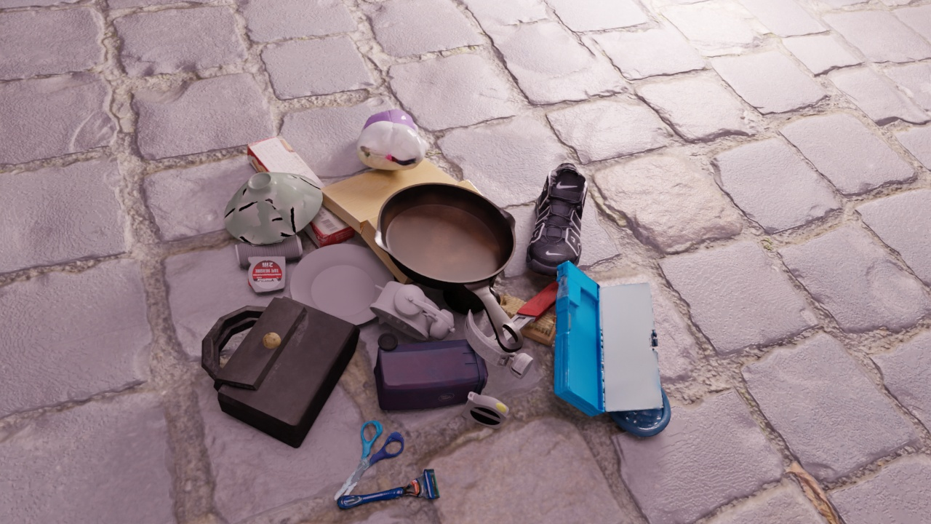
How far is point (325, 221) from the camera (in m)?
1.217
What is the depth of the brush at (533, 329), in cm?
112.9
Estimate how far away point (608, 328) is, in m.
1.017
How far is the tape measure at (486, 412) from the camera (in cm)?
100.0
